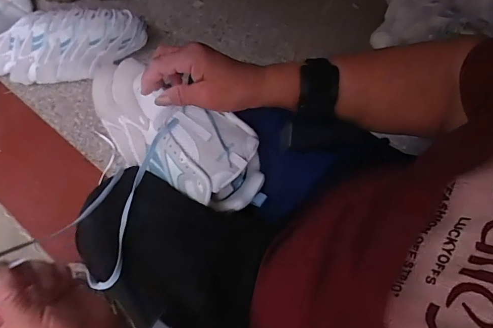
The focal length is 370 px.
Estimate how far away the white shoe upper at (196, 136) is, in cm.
48.6
